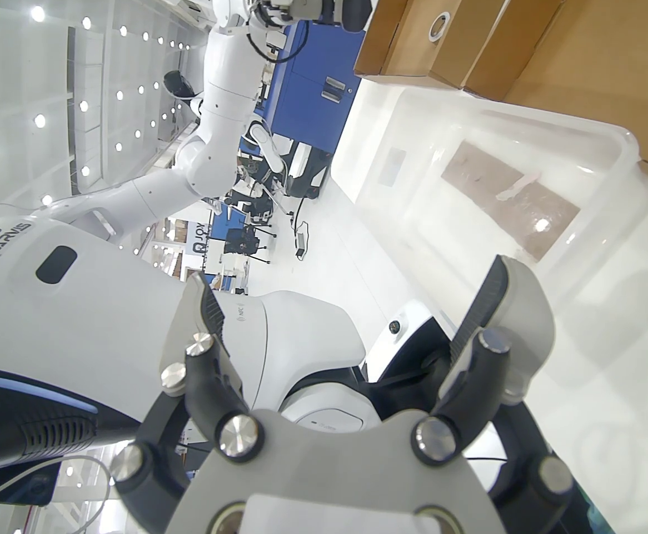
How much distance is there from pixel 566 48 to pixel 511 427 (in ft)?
1.29

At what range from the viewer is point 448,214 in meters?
0.38

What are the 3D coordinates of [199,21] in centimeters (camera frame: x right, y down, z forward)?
(-276.1, -543.0, 541.3)

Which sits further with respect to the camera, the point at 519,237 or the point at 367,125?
the point at 367,125

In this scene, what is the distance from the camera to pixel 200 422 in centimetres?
6.8

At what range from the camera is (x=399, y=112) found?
36.3 cm

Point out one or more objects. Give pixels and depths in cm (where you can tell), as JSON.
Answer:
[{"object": "flat brown card", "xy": [509, 197], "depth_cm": 29.7}, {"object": "metal ring", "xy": [441, 24]}]

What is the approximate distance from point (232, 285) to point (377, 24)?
3.82 metres

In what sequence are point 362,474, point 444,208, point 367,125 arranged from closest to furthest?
point 362,474
point 444,208
point 367,125

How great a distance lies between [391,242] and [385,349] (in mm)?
718

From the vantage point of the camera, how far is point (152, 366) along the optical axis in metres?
0.31

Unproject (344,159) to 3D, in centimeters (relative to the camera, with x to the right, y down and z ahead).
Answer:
(6.5, -29.3, 70.3)

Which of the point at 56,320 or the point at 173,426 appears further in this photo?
the point at 56,320

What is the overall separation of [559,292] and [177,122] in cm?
759.3

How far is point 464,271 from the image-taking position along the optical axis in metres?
0.34

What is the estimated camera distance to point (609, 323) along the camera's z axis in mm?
206

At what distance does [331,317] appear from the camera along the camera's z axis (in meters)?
0.49

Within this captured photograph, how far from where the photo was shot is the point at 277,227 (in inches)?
140.34
